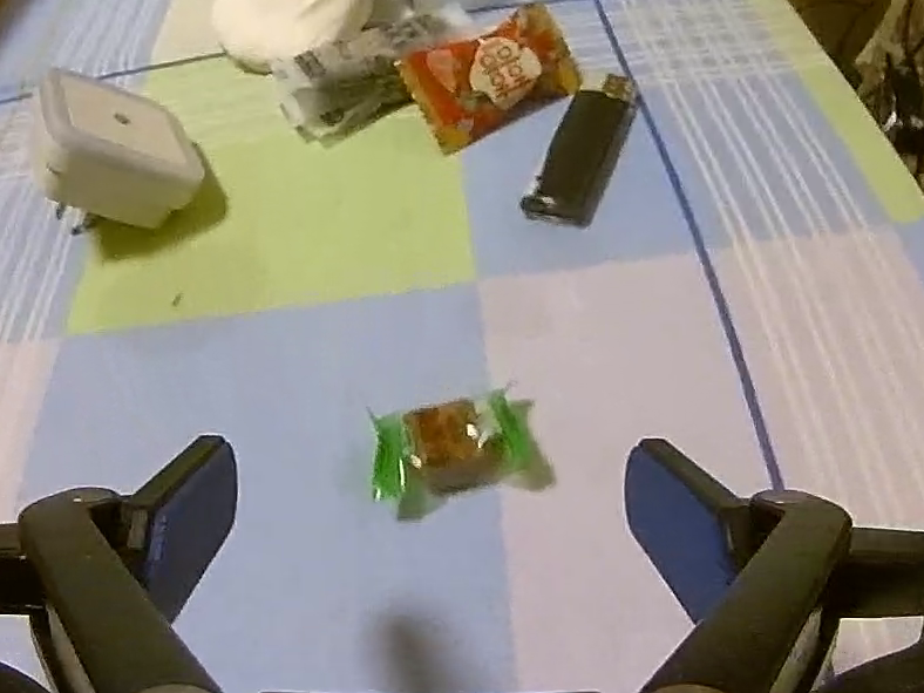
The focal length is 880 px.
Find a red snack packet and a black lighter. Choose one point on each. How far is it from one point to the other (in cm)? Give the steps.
Red snack packet: at (491, 73), depth ≈ 33.5 cm
Black lighter: at (579, 155), depth ≈ 31.2 cm
Offset across the image ≈ 4.5 cm
Depth offset = 33.5 - 31.2 = 2.3 cm
Distance = √(offset across the image² + depth offset²) = √(4.5² + 2.3²) = 5.1 cm
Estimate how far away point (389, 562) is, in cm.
21.8
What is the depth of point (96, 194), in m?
0.296
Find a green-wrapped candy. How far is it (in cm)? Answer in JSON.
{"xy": [450, 448], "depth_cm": 23.2}
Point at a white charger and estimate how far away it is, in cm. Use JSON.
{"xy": [116, 149], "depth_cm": 29.3}
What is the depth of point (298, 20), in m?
0.383
